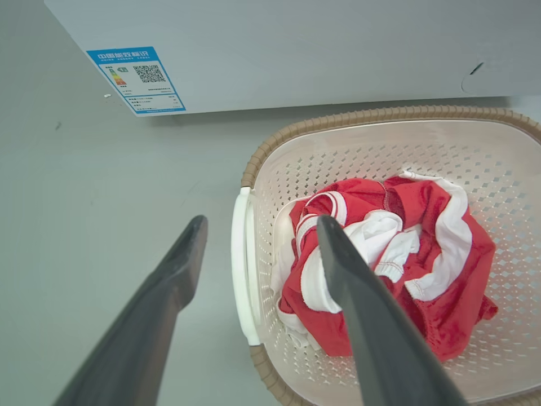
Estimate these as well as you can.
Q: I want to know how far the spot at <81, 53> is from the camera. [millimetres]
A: It's roughly 444 mm from the lens.
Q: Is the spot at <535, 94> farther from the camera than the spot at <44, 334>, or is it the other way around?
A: The spot at <535, 94>, it's more distant.
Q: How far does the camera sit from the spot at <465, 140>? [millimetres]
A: About 271 mm from the camera.
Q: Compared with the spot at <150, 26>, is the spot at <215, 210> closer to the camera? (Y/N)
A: N.
